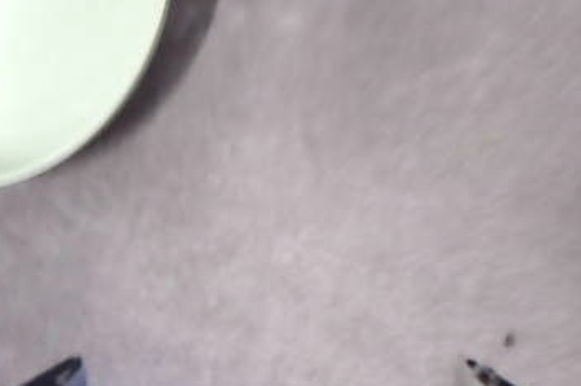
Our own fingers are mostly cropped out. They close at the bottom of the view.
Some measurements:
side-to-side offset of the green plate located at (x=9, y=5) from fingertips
13.5cm left
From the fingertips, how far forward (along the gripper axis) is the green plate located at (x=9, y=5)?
around 27.1cm
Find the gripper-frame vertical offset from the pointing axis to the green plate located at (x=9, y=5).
4.4cm up
